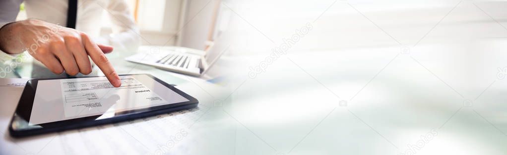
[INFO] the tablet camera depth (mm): 366
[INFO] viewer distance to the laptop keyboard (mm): 763
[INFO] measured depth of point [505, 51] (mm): 725
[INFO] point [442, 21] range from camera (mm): 702
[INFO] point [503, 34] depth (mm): 708
